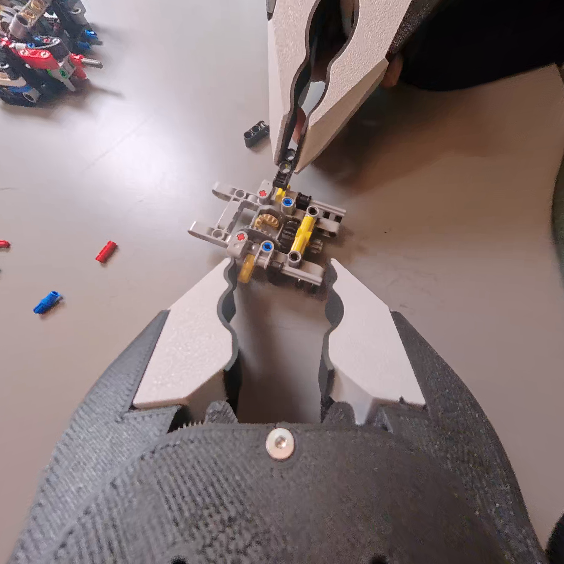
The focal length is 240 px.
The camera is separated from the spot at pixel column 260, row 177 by 17.7cm.
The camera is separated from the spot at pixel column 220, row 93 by 20.1cm.
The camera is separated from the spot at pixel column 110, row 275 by 15.5cm.
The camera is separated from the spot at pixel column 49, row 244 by 16.1cm.
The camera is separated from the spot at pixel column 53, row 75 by 18.4cm.
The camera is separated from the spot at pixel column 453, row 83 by 19.7cm.
